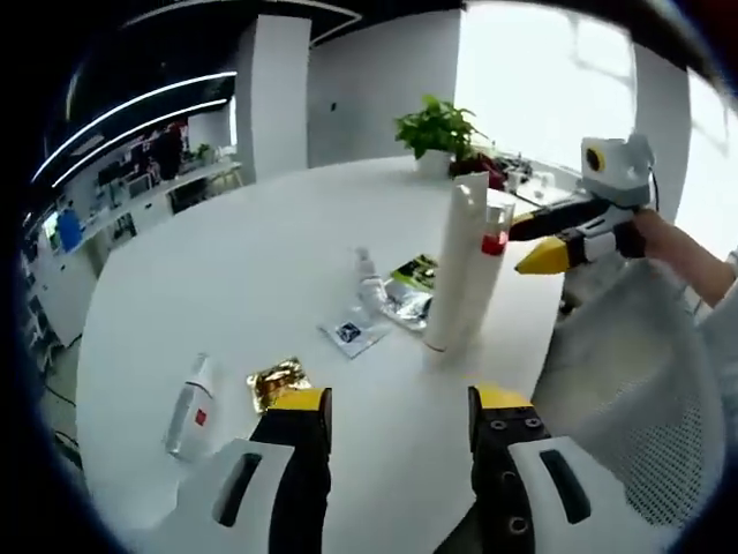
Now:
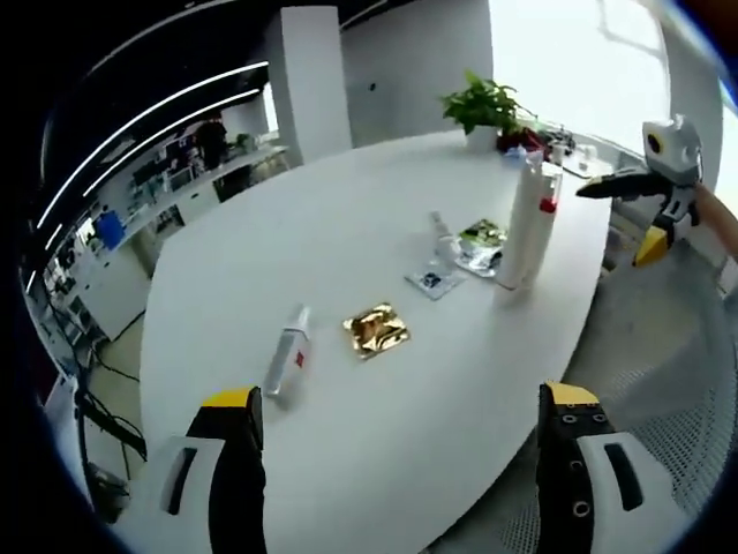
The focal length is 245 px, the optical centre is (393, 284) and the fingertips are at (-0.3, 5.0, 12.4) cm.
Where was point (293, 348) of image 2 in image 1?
[193, 405]
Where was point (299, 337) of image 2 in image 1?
[199, 393]
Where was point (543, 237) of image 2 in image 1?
[487, 281]
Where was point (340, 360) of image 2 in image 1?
[243, 421]
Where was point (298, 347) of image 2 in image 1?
[197, 405]
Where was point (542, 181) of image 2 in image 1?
[486, 214]
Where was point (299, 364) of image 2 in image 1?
[199, 422]
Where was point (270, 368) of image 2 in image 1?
[171, 424]
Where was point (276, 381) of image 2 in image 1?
[175, 439]
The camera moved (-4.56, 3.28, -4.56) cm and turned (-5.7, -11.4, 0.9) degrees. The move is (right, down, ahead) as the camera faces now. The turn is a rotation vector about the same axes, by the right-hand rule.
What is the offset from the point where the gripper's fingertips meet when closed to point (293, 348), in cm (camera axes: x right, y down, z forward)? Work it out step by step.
Same point in image 1: (193, 405)
Lens distortion: too large to triangulate
Depth ≈ 24.2 cm
Right of the camera ≈ -10.7 cm
Down from the camera ≈ 6.9 cm
From the fingertips = (right, down, depth) - fingertips = (-10.7, 6.9, 24.2) - (-0.3, 5.0, 12.4) = (-10.4, 1.9, 11.8) cm
Would closing now pinch that exact spot? no
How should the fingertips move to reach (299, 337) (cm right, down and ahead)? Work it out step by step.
Same point in image 1: (199, 393)
Lens distortion: too large to triangulate
Depth ≈ 25.4 cm
Right of the camera ≈ -10.4 cm
Down from the camera ≈ 5.9 cm
From the fingertips = (right, down, depth) - fingertips = (-10.4, 5.9, 25.4) - (-0.3, 5.0, 12.4) = (-10.1, 0.9, 13.0) cm
Would closing now pinch that exact spot? no
